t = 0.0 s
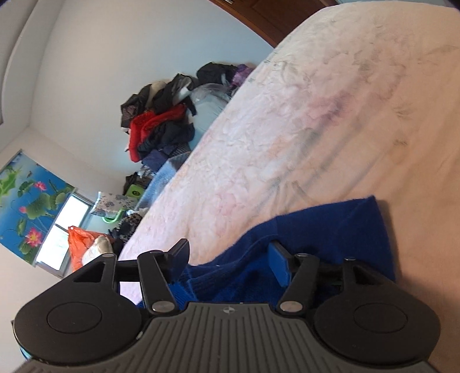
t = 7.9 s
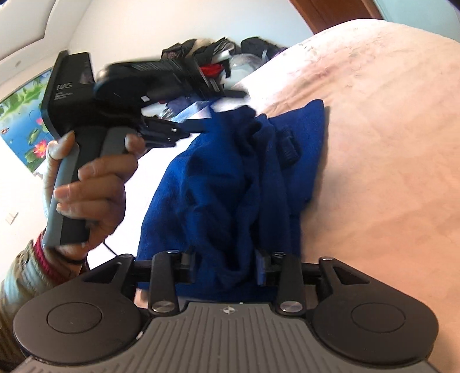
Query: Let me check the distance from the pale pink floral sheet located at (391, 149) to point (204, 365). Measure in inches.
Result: 7.6
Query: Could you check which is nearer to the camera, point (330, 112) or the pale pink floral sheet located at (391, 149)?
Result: pale pink floral sheet located at (391, 149)
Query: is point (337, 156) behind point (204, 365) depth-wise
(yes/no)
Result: Yes.
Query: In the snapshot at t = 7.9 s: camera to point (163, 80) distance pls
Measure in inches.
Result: 6.2
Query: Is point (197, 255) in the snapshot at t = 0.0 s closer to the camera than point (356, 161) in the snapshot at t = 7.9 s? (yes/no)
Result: No.
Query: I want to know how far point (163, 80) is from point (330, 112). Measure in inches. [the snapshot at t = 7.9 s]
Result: 7.7
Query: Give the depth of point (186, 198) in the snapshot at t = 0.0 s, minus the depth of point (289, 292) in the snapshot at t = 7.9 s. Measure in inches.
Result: 17.0
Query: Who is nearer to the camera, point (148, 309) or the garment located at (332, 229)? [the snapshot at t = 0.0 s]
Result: point (148, 309)
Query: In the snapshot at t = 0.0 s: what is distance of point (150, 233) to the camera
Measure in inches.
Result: 24.5
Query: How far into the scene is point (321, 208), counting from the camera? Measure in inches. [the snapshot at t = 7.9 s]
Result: 6.4
